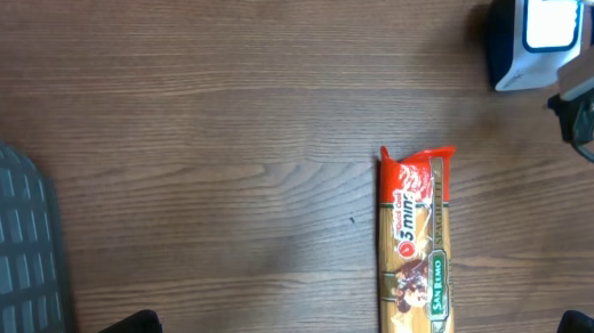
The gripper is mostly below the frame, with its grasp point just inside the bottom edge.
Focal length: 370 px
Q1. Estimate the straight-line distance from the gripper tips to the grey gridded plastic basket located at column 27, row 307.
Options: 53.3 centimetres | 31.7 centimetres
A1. 31.7 centimetres

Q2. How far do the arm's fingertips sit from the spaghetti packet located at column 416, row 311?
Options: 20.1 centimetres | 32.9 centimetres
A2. 32.9 centimetres

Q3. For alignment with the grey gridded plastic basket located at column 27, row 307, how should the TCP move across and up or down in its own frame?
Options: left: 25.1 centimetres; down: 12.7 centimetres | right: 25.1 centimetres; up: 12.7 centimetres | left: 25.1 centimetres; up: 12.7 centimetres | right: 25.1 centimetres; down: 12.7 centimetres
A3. left: 25.1 centimetres; down: 12.7 centimetres

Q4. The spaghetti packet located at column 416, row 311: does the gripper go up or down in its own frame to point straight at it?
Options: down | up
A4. down

